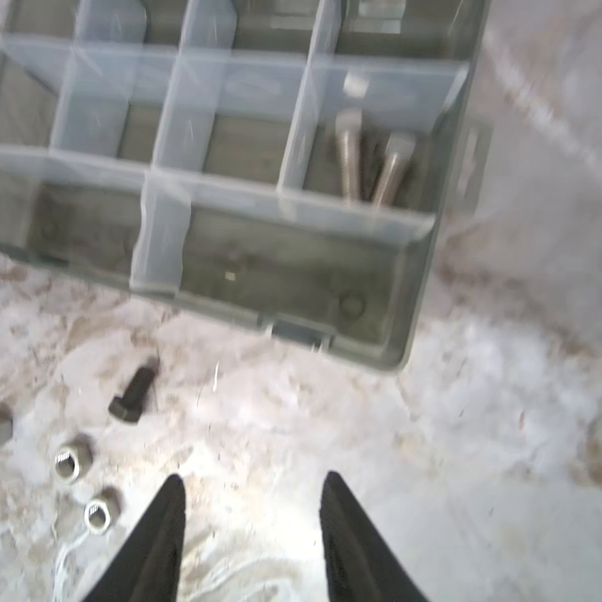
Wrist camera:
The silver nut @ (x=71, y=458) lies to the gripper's left.
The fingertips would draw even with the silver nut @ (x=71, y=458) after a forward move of 11 centimeters.
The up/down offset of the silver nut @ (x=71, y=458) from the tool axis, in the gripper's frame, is 12 centimeters down.
